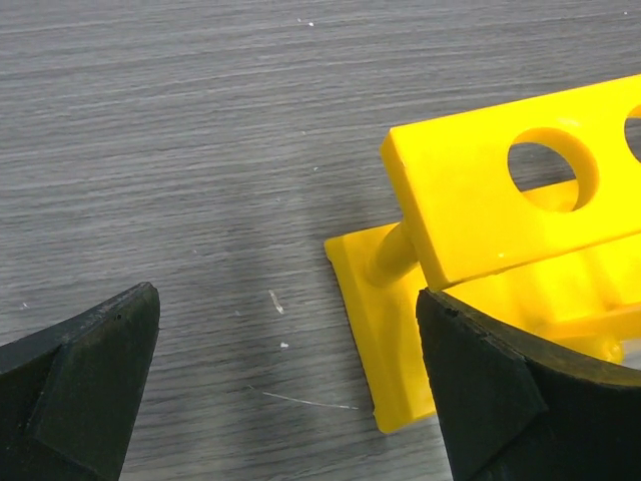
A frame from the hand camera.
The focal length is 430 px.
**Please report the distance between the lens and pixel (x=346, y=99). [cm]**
21.1 centimetres

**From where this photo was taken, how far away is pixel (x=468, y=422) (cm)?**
11.0 centimetres

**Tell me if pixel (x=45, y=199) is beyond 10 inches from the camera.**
No

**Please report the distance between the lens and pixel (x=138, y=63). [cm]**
20.5 centimetres

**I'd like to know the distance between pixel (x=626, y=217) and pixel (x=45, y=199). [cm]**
20.4 centimetres

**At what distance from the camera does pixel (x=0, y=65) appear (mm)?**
197 millimetres

